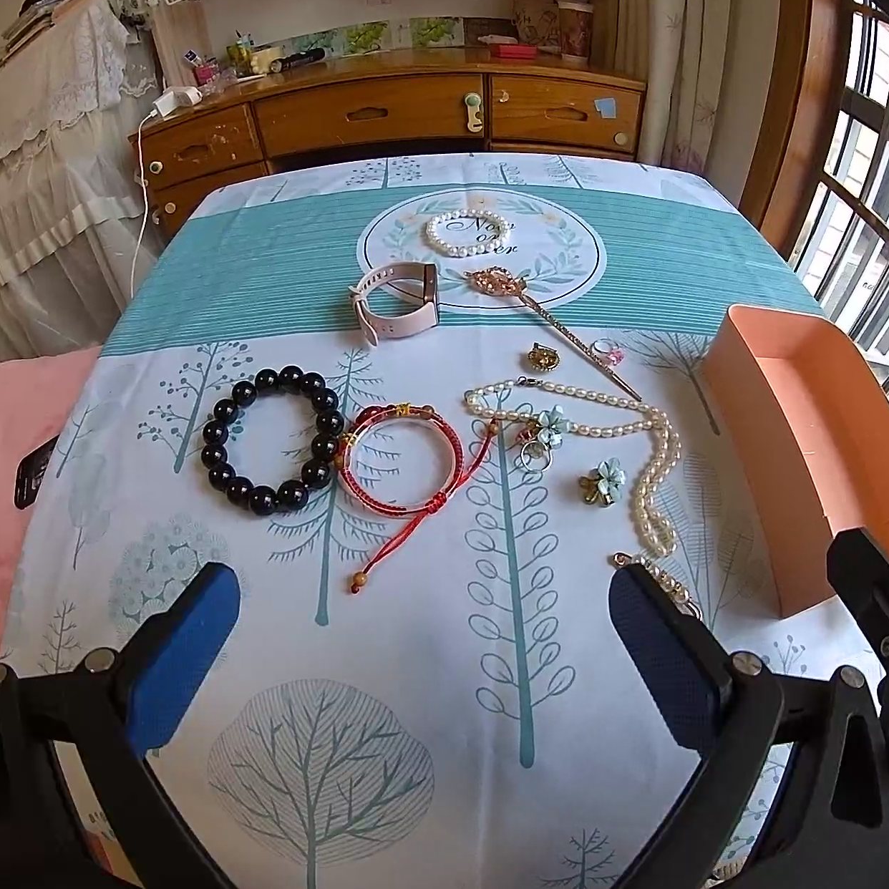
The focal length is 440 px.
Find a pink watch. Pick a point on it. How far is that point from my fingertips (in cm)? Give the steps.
Where the fingertips would meet: at (418, 558), depth ≈ 13.1 cm
Pink watch: at (392, 328), depth ≈ 26.1 cm
Forward = object depth − fingertip depth = 26.1 − 13.1 = 13.0 cm
Right of the fingertips ≈ -1.6 cm
Down from the fingertips ≈ -10.5 cm
Total distance = √(forward² + right² + down²) = √(13.0² + (-1.6)² + (-10.5)²) = 16.8 cm
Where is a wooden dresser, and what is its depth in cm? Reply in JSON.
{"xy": [400, 101], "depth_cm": 70.2}
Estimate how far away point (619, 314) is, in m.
0.27
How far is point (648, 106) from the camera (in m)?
0.62
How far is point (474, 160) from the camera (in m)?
0.44
